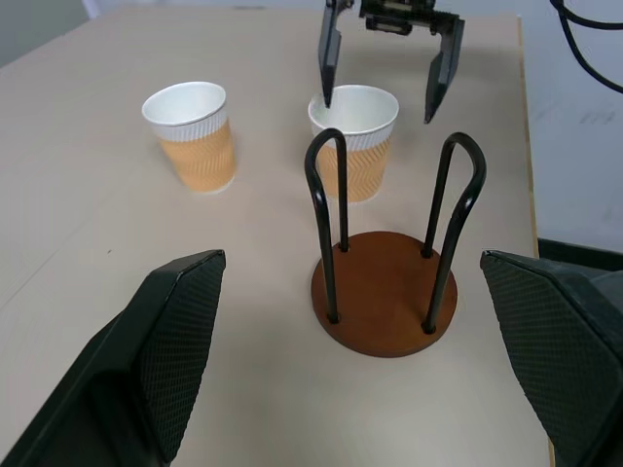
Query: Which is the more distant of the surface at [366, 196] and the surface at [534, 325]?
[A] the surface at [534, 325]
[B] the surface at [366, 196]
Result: [B] the surface at [366, 196]
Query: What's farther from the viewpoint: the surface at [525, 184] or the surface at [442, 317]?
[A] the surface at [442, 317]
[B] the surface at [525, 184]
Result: [B] the surface at [525, 184]
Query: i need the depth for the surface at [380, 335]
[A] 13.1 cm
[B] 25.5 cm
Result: [B] 25.5 cm
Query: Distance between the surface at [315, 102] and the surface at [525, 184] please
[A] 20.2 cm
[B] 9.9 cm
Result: [A] 20.2 cm
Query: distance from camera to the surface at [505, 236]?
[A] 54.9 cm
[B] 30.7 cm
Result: [B] 30.7 cm
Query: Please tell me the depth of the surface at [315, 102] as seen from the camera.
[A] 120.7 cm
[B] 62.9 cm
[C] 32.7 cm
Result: [C] 32.7 cm
